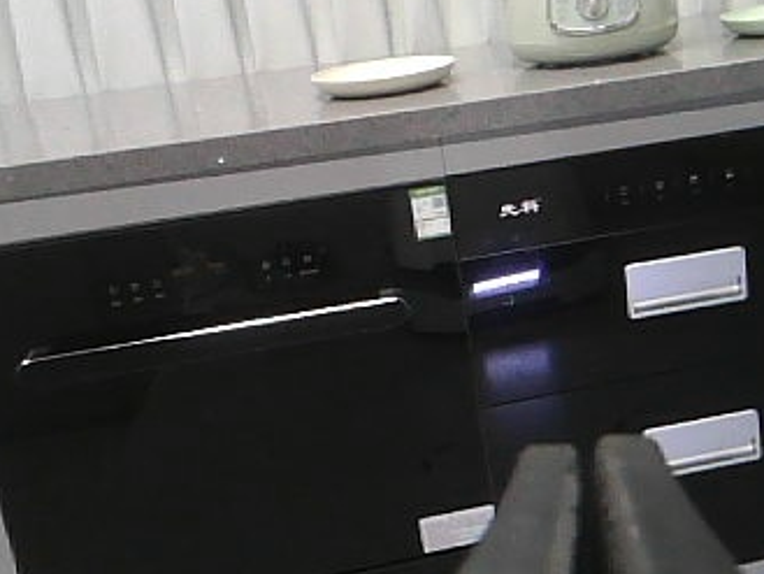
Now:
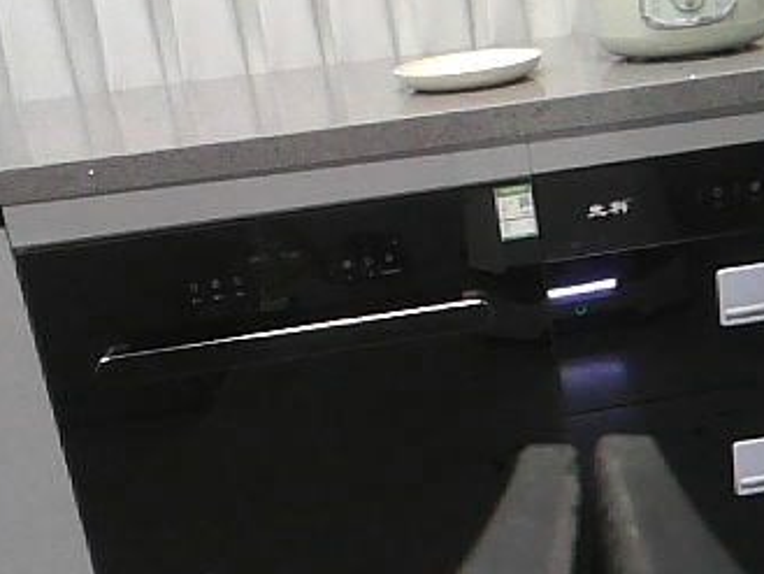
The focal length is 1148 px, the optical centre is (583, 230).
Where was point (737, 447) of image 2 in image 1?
[649, 433]
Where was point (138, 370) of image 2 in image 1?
[60, 372]
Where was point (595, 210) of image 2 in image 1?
[507, 209]
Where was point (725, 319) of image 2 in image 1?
[634, 312]
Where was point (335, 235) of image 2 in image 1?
[254, 237]
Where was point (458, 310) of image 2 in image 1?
[375, 308]
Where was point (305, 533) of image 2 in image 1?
[229, 529]
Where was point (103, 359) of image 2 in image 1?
[24, 361]
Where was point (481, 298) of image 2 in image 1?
[398, 296]
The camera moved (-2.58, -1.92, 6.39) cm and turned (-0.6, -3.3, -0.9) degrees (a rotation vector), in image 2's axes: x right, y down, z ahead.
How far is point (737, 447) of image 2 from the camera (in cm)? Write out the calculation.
Match in image 1: (649, 433)
Lens distortion: small
With the camera's turn undone = (649, 433) rotated by (0.6, 3.3, 0.9) degrees = (712, 423)
Shift in x = 712 − 737 = -25 px
Pixels from centre = 712 − 583 = 129 px
Depth = (focal length × move right − pixels from centre × move ahead) ÷ shift = (1148 × (-2.58) − 129 × 6.39) ÷ (-25) = (-2961.84 − 824.31) ÷ (-25) = -3786.15 ÷ (-25) = 151.4 cm
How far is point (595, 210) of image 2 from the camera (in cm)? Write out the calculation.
Match in image 1: (507, 209)
Lens distortion: small
With the camera's turn undone = (507, 209) rotated by (0.6, 3.3, 0.9) degrees = (574, 196)
Shift in x = 574 − 595 = -21 px
Pixels from centre = 574 − 583 = -9 px
Depth = (focal length × move right − pixels from centre × move ahead) ÷ shift = (1148 × (-2.58) − (-9) × 6.39) ÷ (-21) = (-2961.84 − (-57.51)) ÷ (-21) = -2904.33 ÷ (-21) = 138.3 cm
